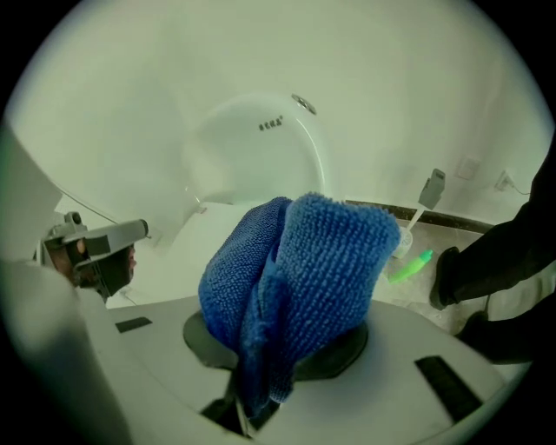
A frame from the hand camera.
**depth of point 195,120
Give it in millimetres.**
Its depth is about 213 millimetres.

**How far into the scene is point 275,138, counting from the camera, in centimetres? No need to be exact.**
Roughly 18 centimetres.

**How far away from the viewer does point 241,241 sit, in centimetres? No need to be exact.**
I'd estimate 8 centimetres.

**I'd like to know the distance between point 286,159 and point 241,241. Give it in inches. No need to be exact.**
Looks like 6 inches.

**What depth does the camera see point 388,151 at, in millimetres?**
Somewhere near 343 millimetres.

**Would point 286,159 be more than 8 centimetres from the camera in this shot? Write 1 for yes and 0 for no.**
1

